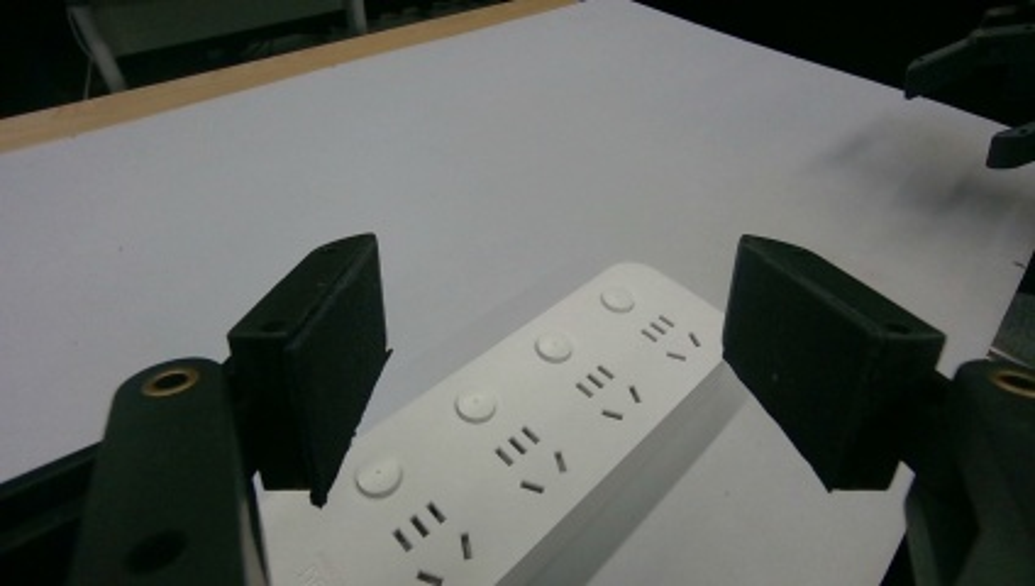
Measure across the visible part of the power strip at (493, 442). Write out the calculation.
True span: about 7.6 cm
Edge pixels: (449, 376), (566, 551)
Span in the image = sqrt((566 - 449)^2 + (551 - 376)^2) = 211 px
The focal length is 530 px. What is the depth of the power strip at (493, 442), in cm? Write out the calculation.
Distance = focal length * true span / span in the image = 530 * 7.6 / 211 = 19.1 cm
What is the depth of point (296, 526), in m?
0.162
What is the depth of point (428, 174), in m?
0.368
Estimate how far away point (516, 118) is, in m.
0.437
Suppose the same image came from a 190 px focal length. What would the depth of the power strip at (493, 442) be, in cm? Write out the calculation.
Distance = focal length * true span / span in the image = 190 * 7.6 / 211 = 6.8 cm
